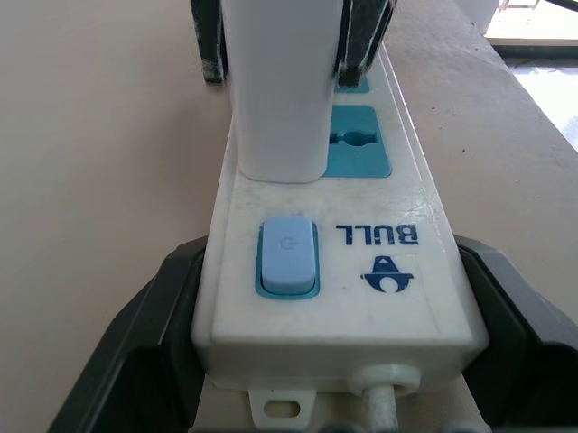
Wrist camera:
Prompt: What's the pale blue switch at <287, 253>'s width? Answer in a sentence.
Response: The estimated width of the pale blue switch at <287, 253> is 11 mm.

